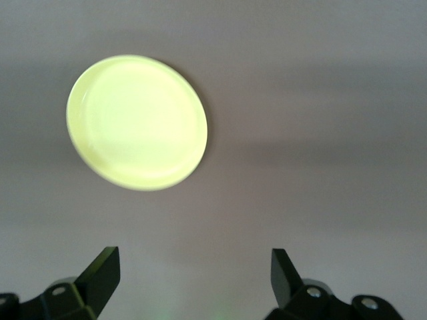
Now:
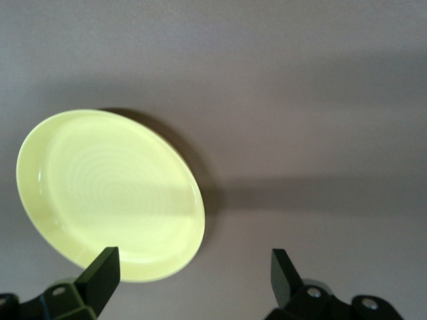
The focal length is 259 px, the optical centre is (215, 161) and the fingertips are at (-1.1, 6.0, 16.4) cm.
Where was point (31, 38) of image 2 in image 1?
[88, 1]
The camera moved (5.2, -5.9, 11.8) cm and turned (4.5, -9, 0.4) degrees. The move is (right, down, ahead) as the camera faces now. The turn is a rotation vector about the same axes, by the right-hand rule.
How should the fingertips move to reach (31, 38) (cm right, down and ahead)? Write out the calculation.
In image 1: (88, 1)
Lens distortion: small
Corrected for the turn = (88, 1) rotated by (-4.5, 9, -0.4) degrees = (138, 37)
Disparity in x = 138 - 31 = 107 px
Pixels from centre = 138 - 215 = -77 px
Depth = (focal length * move right - pixels from centre * move ahead) / disparity = (259 * 5.2 - (-77) * 11.8) / 107 = (1346.8 - (-908.6)) / 107 = 2255.4 / 107 = 21.1 cm
Right of the camera ~ -15.2 cm
Down from the camera ~ -10.1 cm
Offset = (right, down, depth) - fingertips = (-15.2, -10.1, 21.1) - (-1.1, 6.0, 16.4) = (-14.1, -16.1, 4.7) cm
Between the fingers? no
